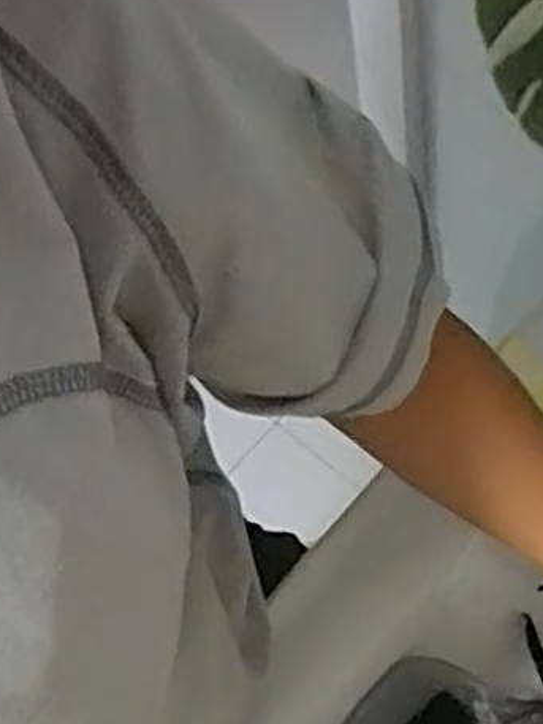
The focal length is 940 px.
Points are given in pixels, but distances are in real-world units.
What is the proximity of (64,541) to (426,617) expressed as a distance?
422 mm

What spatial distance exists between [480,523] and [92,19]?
0.280 metres

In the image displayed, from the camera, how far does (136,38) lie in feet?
0.800

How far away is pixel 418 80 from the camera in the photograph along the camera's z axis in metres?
0.627

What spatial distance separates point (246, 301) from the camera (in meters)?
0.299

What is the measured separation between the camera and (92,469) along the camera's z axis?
0.253 meters

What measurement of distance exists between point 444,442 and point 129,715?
200mm

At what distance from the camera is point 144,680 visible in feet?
0.934

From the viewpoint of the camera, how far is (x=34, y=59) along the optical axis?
0.786 ft

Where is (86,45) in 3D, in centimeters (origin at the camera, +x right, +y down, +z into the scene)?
(-3.9, -6.8, 24.1)

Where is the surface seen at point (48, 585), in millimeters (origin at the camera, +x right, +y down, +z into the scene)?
(-56, 57, 244)

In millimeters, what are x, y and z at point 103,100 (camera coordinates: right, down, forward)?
(-37, -58, 249)

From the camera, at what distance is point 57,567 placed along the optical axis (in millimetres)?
245

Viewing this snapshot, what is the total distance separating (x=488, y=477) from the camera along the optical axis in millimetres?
419

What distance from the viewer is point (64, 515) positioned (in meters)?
0.244

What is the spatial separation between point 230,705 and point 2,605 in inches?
7.64
